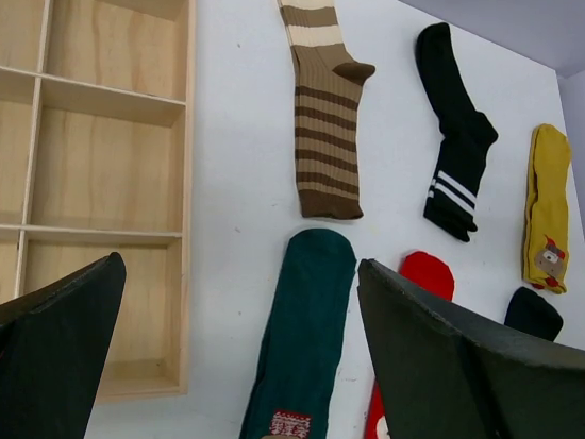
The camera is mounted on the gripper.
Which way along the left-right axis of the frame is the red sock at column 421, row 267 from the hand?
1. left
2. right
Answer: 2
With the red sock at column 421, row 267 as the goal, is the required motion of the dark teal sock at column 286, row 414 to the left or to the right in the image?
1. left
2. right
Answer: 2
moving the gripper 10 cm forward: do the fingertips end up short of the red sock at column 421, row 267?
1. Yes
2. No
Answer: 1
